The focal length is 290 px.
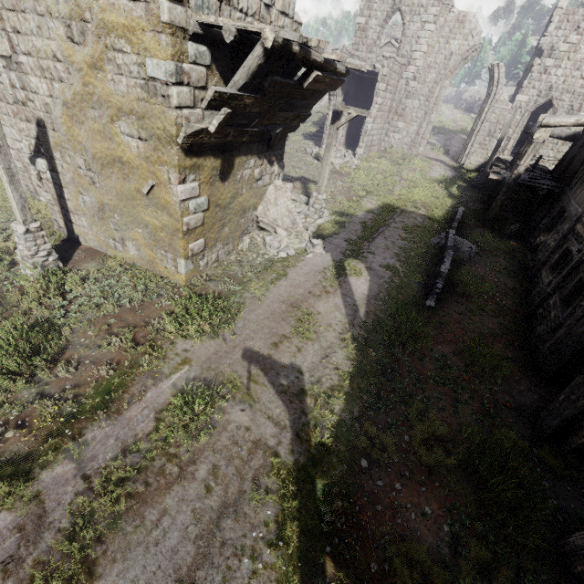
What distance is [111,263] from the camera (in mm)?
9312

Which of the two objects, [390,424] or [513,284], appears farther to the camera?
[513,284]

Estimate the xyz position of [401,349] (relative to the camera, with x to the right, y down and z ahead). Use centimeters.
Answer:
(305, 158, 809)

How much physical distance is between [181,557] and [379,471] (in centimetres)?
353

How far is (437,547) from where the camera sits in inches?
185

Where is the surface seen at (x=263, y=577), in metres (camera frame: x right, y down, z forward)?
(-0.41, 4.02, 4.12)

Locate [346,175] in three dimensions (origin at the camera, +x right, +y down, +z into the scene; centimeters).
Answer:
(368, -788, 1977)

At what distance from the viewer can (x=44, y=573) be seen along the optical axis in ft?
12.4

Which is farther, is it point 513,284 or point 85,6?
point 513,284

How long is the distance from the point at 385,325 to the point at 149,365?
20.3 feet

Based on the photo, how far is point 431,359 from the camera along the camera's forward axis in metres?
7.94

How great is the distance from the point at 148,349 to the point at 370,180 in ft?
58.1

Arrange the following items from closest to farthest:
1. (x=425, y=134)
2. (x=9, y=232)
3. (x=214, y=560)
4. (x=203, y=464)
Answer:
(x=214, y=560) < (x=203, y=464) < (x=9, y=232) < (x=425, y=134)

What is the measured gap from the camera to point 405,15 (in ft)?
70.9

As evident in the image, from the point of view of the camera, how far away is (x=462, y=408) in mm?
6840

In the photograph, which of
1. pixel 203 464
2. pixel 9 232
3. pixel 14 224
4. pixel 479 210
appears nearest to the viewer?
pixel 203 464

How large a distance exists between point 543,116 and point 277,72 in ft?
51.0

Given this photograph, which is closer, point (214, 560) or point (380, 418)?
point (214, 560)

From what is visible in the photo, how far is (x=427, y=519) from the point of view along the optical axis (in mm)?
5008

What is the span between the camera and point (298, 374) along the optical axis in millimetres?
6852

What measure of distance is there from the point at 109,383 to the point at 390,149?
2737 centimetres

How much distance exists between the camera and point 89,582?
383 centimetres

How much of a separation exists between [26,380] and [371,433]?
7.43 metres
